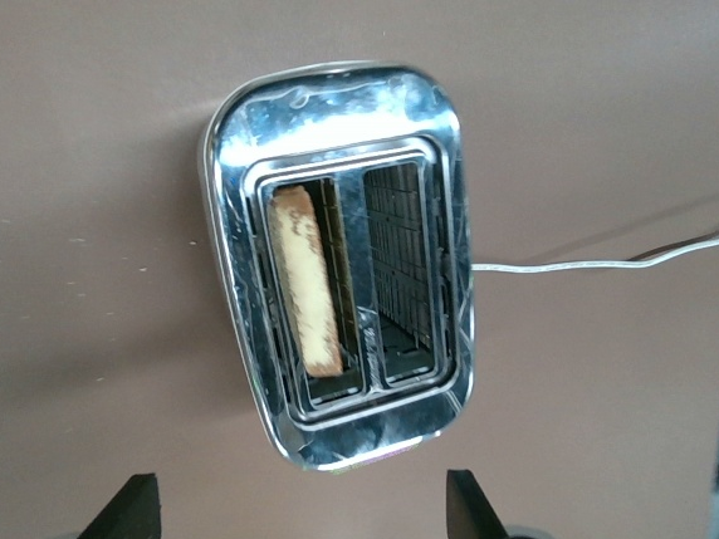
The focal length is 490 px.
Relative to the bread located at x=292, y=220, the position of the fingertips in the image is lower.
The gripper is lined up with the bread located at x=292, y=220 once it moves 1.4 cm left and 9.4 cm up.
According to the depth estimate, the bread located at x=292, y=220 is 28.4 cm from the camera.
